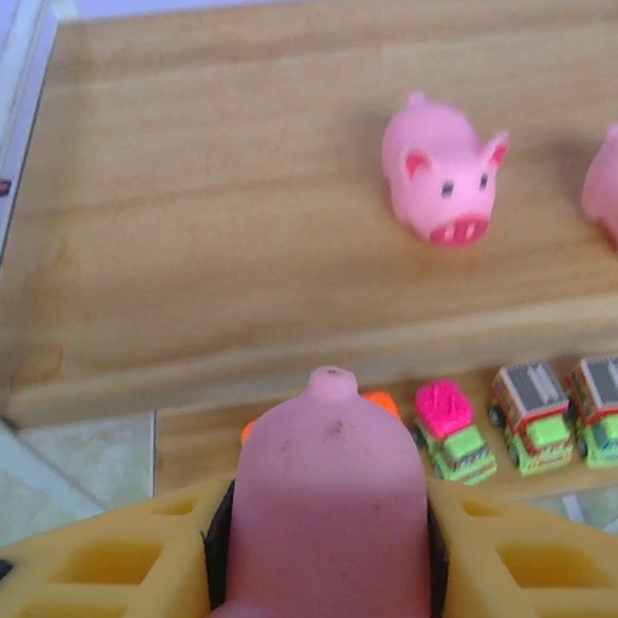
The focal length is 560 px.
**Question:** In relation to the small rounded pink plastic pig @ (329, 554), is the pink pig toy @ (441, 168) right or left in the image?
**Answer:** Right

**Question:** Check this for me: is the pink pig toy @ (441, 168) narrower than 19 mm? (yes/no)
**Answer:** No

**Question:** If the robot picked up the pink pig toy @ (441, 168) and carried it over to the small rounded pink plastic pig @ (329, 554), would it move up or down in the image?
**Answer:** Down

**Question:** Look at the small rounded pink plastic pig @ (329, 554). Is the pink pig toy @ (441, 168) closer to the camera than that, or farther?
**Answer:** Farther

